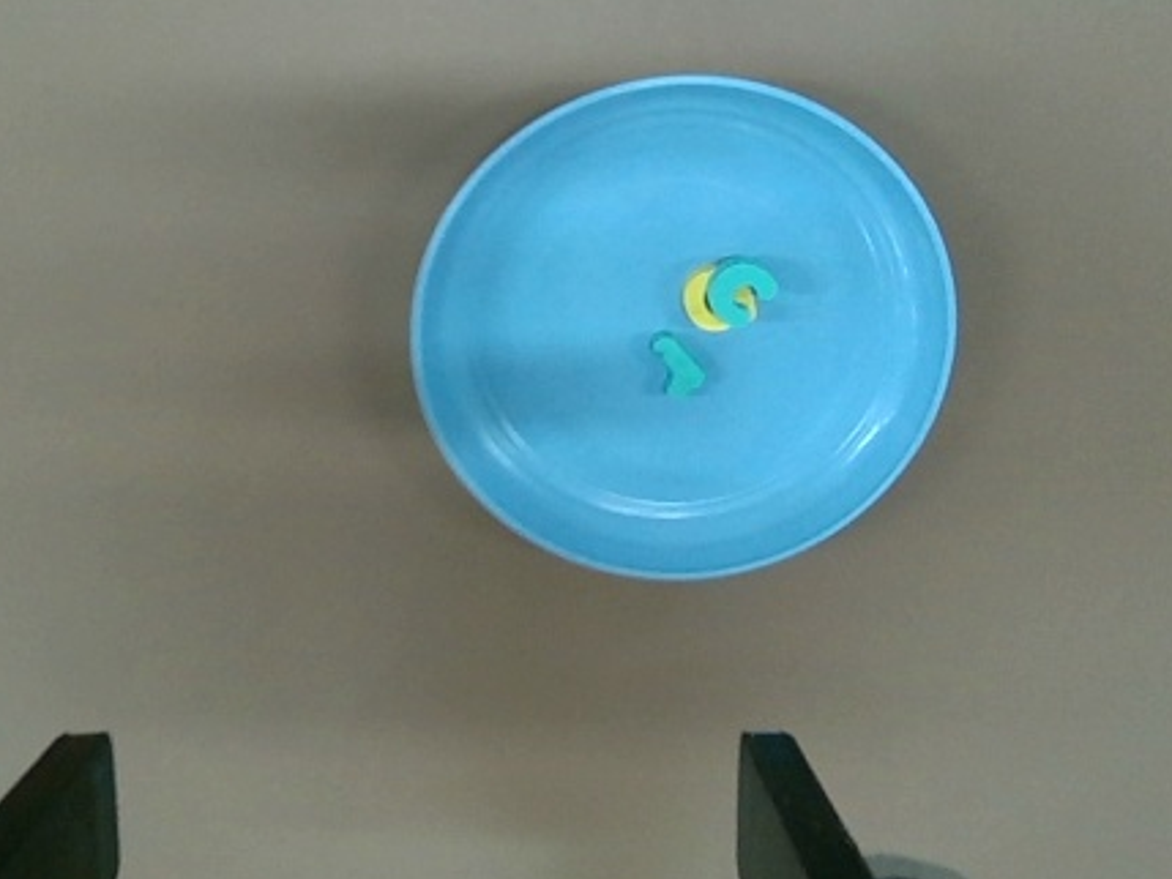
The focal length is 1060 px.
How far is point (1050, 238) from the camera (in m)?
0.391
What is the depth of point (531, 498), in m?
0.424
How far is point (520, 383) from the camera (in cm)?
41.6
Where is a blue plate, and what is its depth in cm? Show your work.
Location: (564, 255)
Edges: (413, 327), (954, 327)
Apparent size = 954 - 413 = 541 px
Actual size ≈ 19.7 cm
Distance from the camera = focal length × actual size / apparent size = 1060 × 19.7 / 541 = 38.6 cm
